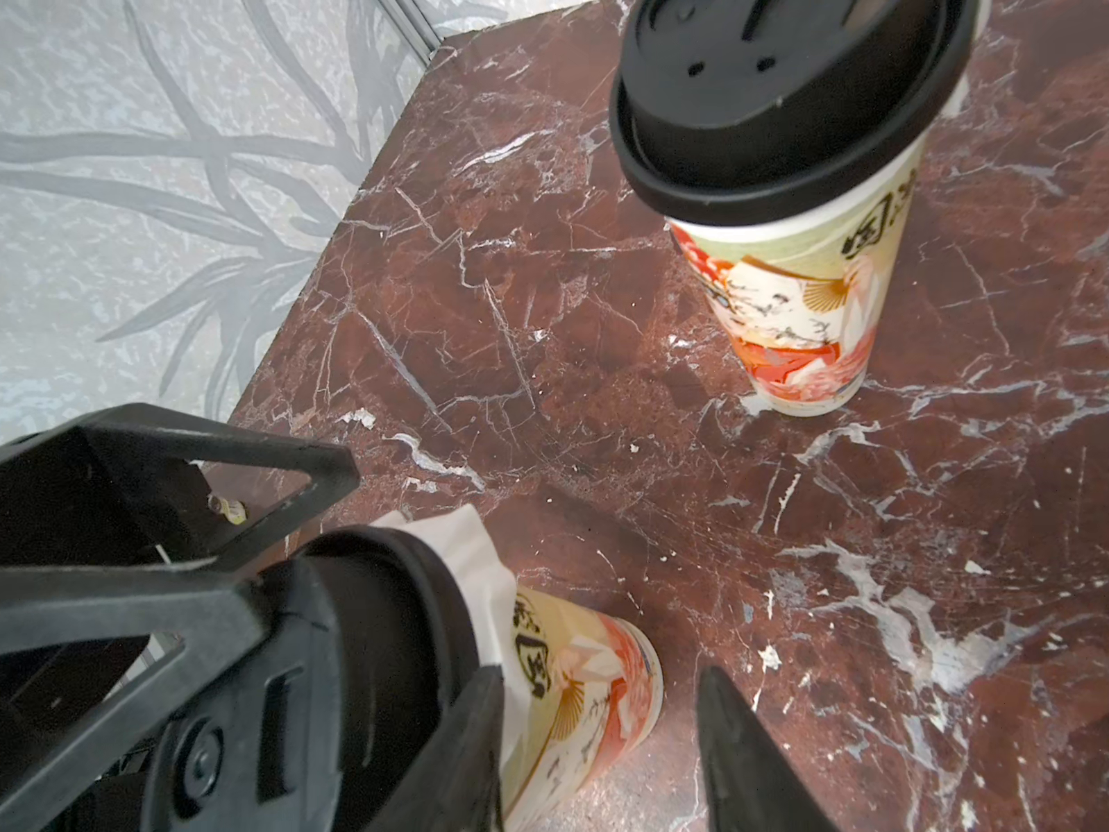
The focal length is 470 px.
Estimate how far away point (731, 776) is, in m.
0.070
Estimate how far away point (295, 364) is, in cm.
50.5
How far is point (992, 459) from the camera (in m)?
0.213
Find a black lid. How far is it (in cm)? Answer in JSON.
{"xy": [771, 98], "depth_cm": 9.9}
